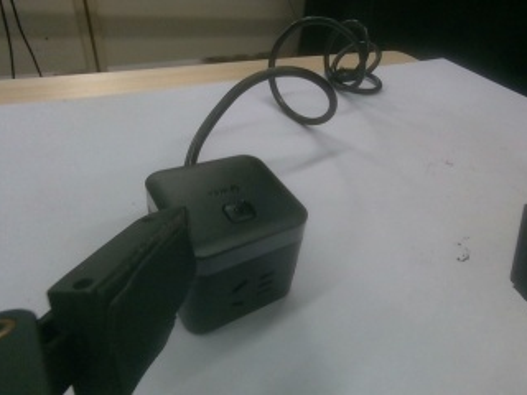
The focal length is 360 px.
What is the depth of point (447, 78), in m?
0.563
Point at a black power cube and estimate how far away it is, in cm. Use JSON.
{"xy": [249, 216], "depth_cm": 15.4}
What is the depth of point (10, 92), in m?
0.335
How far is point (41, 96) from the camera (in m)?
0.339
